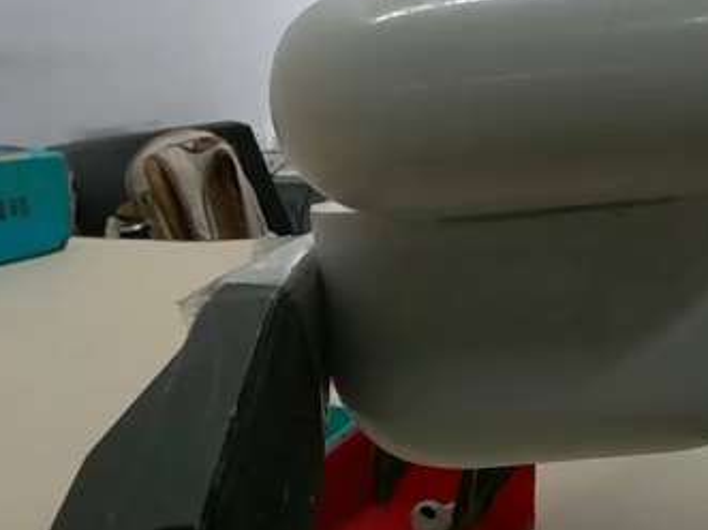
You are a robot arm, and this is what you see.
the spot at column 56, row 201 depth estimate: 86 cm
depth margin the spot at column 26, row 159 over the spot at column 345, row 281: 75 cm
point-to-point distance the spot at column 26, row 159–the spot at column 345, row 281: 82 cm
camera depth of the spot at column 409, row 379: 9 cm
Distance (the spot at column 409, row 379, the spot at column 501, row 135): 3 cm
